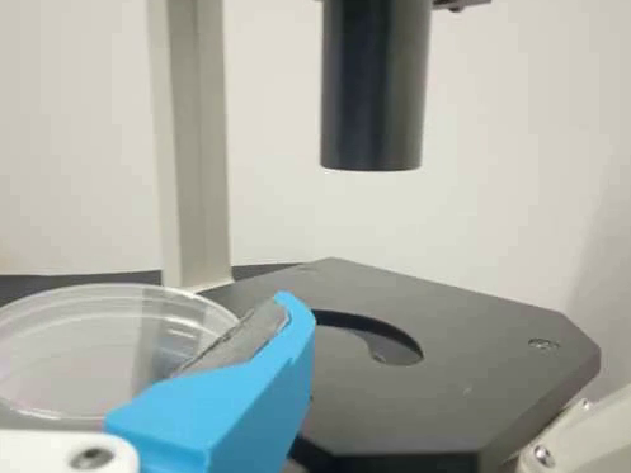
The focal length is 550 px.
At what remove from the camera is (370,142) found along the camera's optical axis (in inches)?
8.85

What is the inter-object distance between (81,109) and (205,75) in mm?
777

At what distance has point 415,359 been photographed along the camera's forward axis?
9.62 inches

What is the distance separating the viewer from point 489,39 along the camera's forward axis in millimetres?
558

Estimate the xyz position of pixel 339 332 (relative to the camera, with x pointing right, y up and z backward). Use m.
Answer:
(0.011, -0.046, -0.261)

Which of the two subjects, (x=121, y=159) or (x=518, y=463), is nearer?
(x=518, y=463)

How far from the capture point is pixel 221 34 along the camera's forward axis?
32.8cm

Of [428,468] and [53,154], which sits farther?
[53,154]

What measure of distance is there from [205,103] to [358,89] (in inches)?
5.48

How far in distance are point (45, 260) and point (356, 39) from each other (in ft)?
3.294

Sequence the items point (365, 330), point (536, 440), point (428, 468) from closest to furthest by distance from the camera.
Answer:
point (428, 468) → point (536, 440) → point (365, 330)

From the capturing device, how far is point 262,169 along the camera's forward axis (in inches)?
34.82

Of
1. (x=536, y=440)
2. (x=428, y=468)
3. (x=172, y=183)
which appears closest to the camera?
(x=428, y=468)

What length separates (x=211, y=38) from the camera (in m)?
0.324

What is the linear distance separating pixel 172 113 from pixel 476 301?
0.202m

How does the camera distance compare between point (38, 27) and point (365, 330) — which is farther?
point (38, 27)

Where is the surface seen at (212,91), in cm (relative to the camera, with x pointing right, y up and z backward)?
(-6.2, 8.7, -33.2)

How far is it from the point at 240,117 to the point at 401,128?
2.210ft

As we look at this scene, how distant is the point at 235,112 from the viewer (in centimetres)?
86.6

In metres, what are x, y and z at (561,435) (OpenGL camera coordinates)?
(0.085, -0.070, -0.195)

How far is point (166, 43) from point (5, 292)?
30.44 inches

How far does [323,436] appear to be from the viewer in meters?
0.178

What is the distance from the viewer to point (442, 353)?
0.241 m
